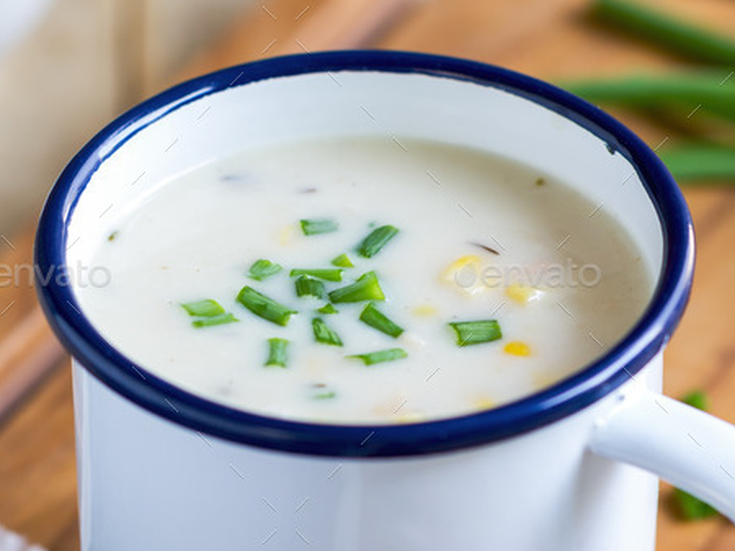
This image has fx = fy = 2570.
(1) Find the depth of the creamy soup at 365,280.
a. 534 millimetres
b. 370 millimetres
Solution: b
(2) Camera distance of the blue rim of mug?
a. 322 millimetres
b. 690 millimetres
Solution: a
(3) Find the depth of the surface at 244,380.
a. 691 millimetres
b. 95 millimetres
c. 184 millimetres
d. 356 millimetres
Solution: d
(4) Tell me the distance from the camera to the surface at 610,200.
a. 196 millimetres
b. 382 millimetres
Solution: b
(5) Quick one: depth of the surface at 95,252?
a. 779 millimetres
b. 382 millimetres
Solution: b
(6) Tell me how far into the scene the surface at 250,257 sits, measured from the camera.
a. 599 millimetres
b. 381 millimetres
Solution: b
